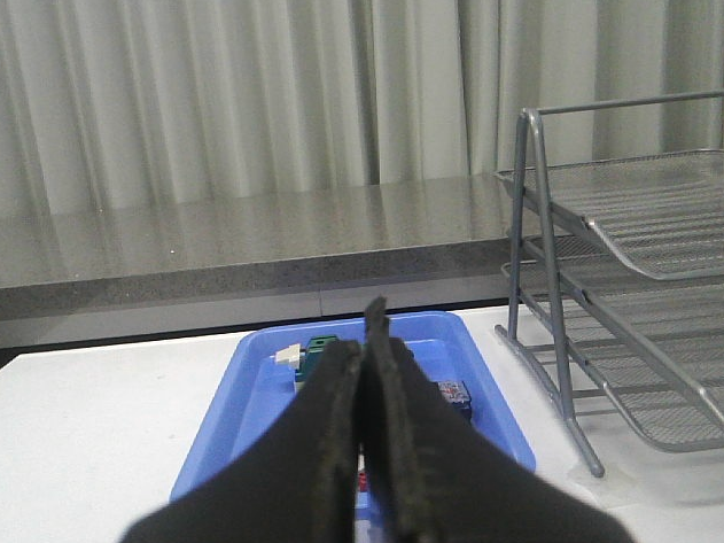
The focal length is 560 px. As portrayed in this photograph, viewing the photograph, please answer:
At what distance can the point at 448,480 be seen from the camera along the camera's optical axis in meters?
0.064

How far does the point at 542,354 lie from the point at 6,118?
1183mm

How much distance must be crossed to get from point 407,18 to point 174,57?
19.20 inches

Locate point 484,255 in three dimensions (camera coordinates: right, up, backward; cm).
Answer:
(15.8, 2.1, -72.8)

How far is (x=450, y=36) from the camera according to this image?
1155mm

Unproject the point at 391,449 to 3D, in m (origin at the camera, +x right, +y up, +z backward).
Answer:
(0.004, -0.023, -0.075)

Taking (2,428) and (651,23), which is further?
(651,23)

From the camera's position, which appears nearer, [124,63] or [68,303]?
[68,303]

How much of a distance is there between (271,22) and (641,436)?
1.028m

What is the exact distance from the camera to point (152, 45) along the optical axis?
3.717ft

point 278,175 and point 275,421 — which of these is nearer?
point 275,421

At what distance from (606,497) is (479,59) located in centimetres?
97.8

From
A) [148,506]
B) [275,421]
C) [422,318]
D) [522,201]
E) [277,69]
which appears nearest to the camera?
[275,421]

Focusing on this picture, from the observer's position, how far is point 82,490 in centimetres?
47.1

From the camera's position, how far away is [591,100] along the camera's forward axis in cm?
120.6

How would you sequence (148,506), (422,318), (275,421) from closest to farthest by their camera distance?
(275,421) → (148,506) → (422,318)

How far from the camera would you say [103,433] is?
1.791 ft

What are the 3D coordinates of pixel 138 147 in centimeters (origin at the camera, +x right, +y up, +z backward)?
(-49.0, 27.2, -123.8)

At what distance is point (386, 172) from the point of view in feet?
3.987

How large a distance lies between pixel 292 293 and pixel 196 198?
604mm

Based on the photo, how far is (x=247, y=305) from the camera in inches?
29.21

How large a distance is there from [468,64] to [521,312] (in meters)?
0.696

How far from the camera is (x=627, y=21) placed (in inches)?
48.07
